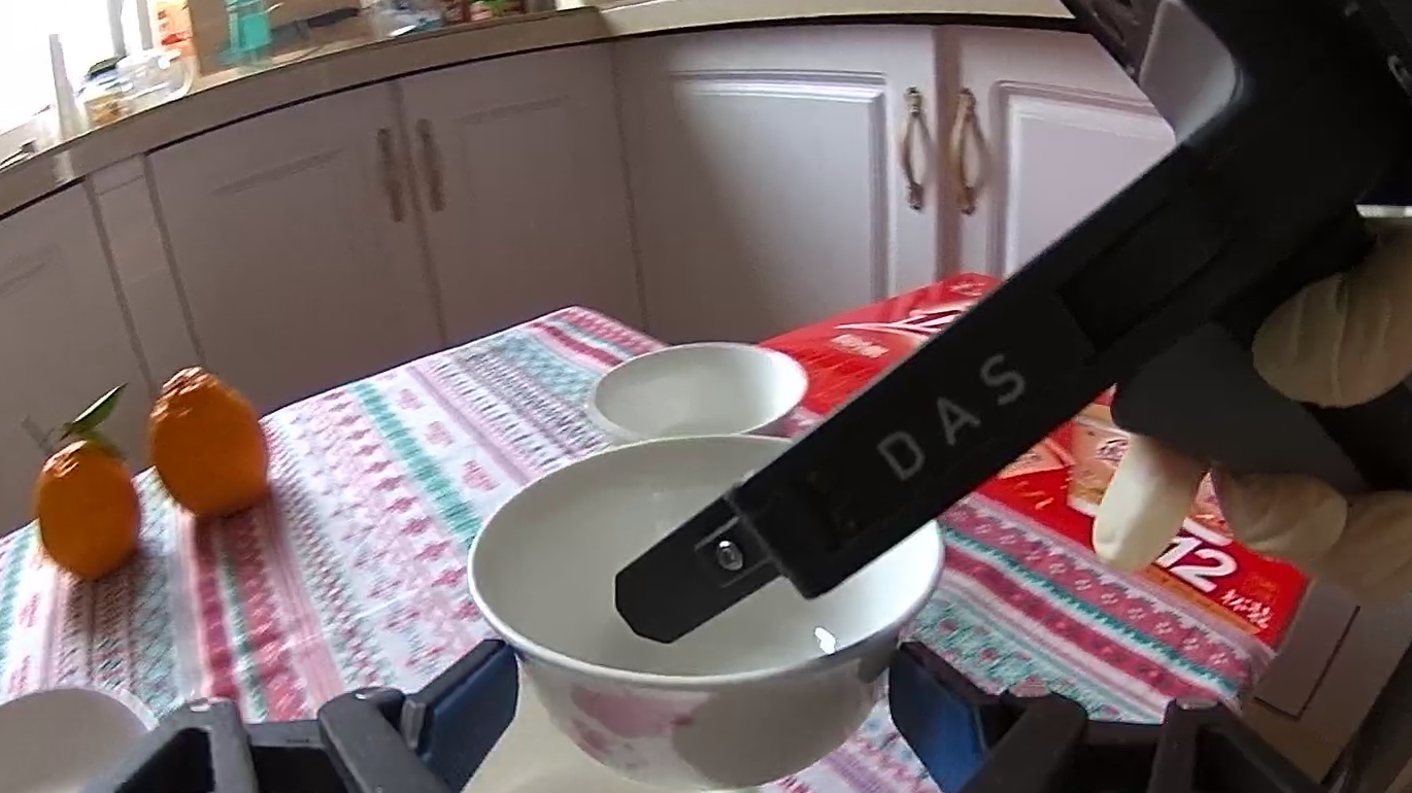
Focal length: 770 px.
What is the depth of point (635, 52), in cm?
109.0
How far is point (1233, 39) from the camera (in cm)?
7.7
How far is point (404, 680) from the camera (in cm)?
29.8
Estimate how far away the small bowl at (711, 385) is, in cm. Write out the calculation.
Physical span ≈ 11.1 cm
Opposite edges: (589, 397), (806, 383)
Apparent span = √((806 − 589)² + (397 − 383)²) = 217 px
Distance = focal length × physical span ÷ apparent span = 770 × 11.1 ÷ 217 = 39.4 cm
